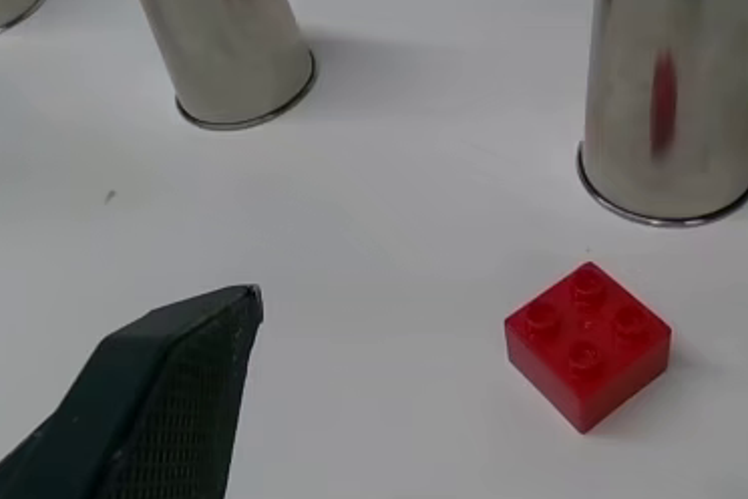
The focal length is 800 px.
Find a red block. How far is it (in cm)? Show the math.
Position in the image: (588, 343)
Edges: (541, 294), (636, 392)
Size in the image = √((636 - 541)² + (392 - 294)²) = 136 px
Actual size ≈ 3.4 cm
Depth = focal length × actual size / size in the image = 800 × 3.4 / 136 = 20.0 cm
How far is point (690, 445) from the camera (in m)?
0.192
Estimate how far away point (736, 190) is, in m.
0.239
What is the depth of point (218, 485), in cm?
8.5
